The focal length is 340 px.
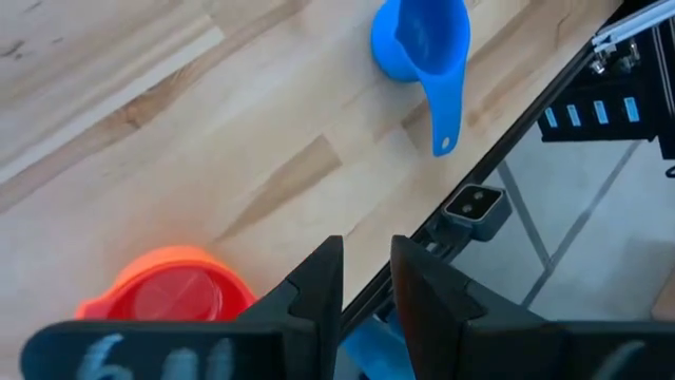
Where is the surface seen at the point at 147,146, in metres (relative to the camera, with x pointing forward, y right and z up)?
(0.218, -0.124, 0.030)

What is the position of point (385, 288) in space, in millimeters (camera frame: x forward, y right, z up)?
(320, 43, -89)

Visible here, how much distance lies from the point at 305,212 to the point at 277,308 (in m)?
0.213

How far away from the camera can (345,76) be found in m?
0.280

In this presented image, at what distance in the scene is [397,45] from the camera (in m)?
0.249

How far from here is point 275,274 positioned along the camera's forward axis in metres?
0.268

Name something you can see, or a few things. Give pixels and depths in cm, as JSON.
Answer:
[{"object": "red cup", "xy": [169, 298], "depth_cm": 22.3}]

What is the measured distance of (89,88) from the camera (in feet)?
0.658

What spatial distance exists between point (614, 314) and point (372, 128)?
9.715 ft

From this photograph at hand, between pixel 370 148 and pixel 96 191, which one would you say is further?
pixel 370 148

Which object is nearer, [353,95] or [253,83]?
[253,83]

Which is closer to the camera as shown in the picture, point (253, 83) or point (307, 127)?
point (253, 83)

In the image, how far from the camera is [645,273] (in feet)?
8.400

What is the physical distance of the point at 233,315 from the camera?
0.720 ft

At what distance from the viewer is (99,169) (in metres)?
0.207

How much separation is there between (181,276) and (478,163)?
0.991 feet

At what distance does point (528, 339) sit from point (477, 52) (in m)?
0.366

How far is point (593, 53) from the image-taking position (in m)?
0.447
